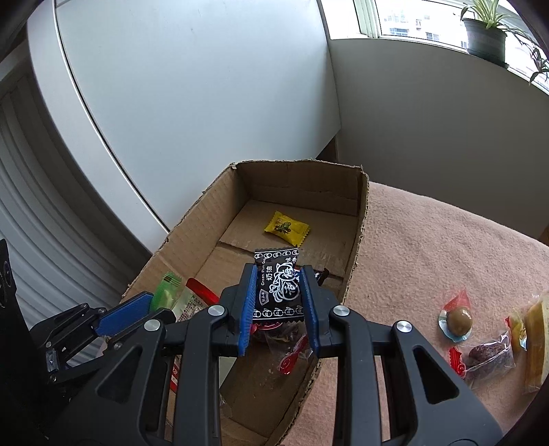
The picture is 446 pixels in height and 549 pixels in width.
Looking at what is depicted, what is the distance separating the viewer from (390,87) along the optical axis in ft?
1.497

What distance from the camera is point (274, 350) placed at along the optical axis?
0.147 meters

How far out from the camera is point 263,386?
0.127 m

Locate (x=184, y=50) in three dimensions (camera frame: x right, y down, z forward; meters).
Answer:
(-0.121, -0.221, 0.196)

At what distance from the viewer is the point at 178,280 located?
5.69 inches

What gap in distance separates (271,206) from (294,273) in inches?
6.23

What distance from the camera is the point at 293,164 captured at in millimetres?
226

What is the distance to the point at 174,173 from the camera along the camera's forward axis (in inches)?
10.03

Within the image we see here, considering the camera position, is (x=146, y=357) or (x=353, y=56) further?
(x=353, y=56)

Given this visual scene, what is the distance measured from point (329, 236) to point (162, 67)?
0.938ft

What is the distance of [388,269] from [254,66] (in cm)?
36.8

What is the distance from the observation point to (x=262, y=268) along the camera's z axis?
0.126m

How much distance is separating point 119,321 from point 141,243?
13.7cm

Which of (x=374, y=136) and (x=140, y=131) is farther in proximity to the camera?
(x=374, y=136)

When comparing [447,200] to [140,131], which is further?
[447,200]

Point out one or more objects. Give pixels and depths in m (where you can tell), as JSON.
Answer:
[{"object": "pink cloth-covered worktop", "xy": [429, 240], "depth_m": 0.181}, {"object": "yellow packaged slab", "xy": [537, 343]}]

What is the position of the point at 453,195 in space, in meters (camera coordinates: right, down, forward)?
(0.611, -0.074, 0.536)

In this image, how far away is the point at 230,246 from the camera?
242 mm
